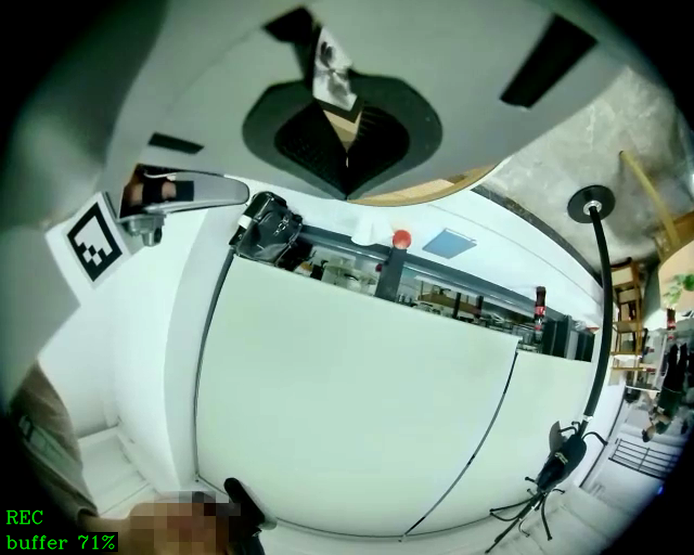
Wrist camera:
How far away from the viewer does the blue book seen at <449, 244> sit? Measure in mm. 622 mm.
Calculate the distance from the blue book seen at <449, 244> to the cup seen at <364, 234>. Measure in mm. 365 mm.
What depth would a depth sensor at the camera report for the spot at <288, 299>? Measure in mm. 768 mm.
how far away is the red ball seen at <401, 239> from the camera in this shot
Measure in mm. 643 mm.
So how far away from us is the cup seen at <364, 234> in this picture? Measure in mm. 658 mm.
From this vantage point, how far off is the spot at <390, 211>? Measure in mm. 582 mm.
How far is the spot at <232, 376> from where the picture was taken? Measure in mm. 696 mm.
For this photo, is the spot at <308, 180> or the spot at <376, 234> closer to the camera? The spot at <308, 180>.
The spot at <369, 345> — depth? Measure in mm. 696 mm.
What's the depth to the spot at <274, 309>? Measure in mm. 762 mm.
